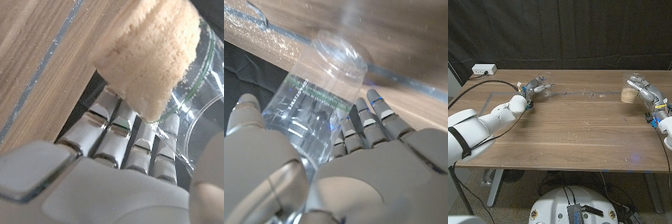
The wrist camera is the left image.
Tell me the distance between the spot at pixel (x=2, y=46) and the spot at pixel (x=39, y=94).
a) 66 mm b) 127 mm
b)
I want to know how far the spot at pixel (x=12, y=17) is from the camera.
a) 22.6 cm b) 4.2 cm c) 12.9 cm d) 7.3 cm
a)
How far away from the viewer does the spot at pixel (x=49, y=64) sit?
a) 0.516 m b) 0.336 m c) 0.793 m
b)
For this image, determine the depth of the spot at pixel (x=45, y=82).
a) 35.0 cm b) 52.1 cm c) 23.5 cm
a)
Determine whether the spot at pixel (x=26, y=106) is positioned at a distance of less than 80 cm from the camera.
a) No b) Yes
b)
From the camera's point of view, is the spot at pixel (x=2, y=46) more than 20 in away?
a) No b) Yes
a)
